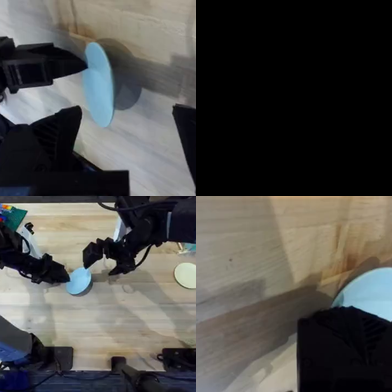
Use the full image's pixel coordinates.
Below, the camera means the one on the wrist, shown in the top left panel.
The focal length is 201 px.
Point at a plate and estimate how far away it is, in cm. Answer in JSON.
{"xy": [98, 82], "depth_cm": 28.1}
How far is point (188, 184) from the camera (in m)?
0.299
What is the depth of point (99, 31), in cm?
26.5
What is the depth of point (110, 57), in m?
0.274
